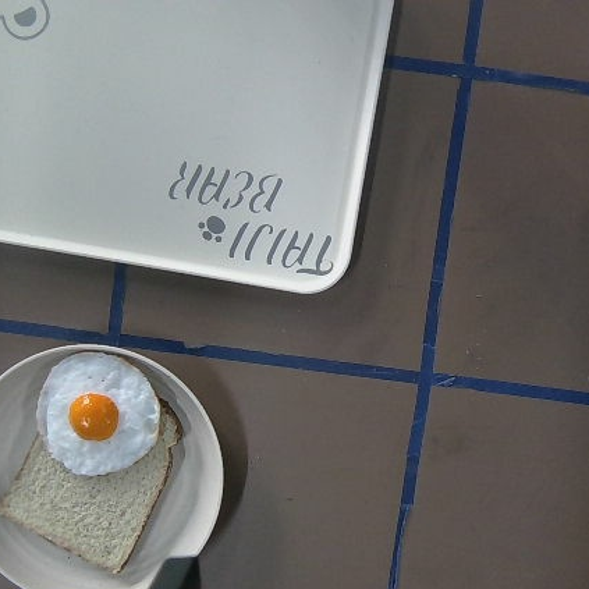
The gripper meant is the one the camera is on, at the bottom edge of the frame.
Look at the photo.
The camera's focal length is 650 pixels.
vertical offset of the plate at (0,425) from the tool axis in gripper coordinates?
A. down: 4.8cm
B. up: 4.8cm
A
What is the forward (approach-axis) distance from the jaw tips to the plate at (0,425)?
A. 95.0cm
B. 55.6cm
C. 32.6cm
C
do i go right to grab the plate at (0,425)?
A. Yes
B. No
B
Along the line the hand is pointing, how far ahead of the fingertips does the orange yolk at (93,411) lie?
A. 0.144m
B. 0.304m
B
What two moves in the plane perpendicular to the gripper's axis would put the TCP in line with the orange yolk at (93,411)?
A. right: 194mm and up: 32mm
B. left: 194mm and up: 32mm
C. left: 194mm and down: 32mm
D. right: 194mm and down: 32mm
C
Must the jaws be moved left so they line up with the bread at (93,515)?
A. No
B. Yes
B
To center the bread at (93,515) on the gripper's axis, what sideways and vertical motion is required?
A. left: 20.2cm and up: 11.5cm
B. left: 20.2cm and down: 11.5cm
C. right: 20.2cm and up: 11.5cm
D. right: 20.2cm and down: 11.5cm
B
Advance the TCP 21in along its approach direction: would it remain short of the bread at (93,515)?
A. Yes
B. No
B
